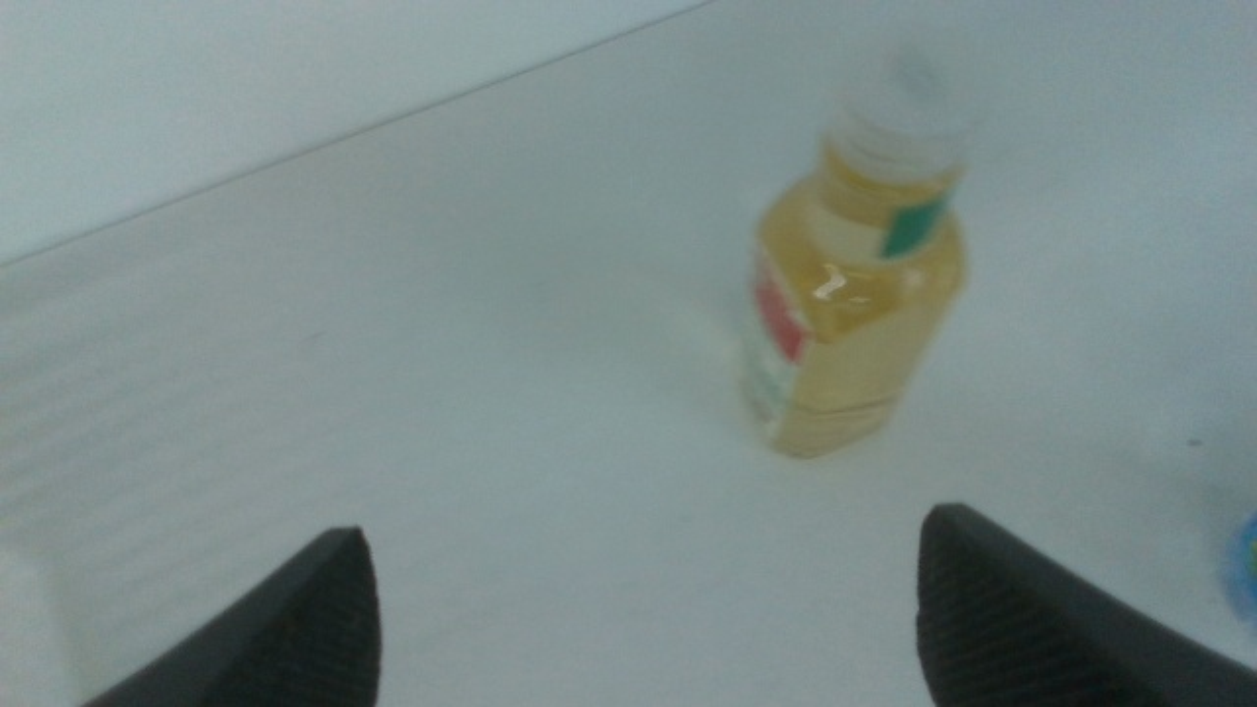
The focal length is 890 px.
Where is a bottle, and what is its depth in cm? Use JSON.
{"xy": [857, 281], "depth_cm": 27.7}
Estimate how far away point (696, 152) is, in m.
0.482
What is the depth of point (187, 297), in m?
0.453
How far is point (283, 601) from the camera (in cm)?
9.4
